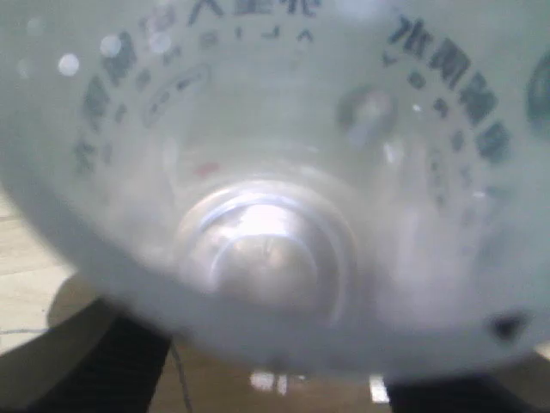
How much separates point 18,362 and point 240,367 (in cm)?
10.7

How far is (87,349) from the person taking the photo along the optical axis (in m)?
0.071

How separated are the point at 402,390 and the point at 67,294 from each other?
0.130 m

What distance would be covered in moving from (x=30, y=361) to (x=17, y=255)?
12.1cm

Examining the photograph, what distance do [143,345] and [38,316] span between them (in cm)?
9.4

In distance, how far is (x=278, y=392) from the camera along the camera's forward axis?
0.158 m

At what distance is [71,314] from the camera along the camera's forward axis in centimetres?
16.3

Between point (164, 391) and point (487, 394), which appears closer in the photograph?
point (487, 394)

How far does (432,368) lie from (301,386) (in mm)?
92

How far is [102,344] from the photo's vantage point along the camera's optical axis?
7.3cm

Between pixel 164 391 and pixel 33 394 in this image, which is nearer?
pixel 33 394

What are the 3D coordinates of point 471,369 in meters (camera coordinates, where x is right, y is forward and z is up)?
(0.031, 0.068, -0.029)

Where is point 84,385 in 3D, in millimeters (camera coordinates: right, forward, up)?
(-27, 62, -28)

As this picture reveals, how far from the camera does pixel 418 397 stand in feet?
0.279

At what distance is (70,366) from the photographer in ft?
0.213

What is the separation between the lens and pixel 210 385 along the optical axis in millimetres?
157

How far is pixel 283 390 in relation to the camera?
159 millimetres

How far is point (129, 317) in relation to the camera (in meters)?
0.085

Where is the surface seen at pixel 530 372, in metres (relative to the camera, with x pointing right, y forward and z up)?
(0.040, 0.066, -0.028)
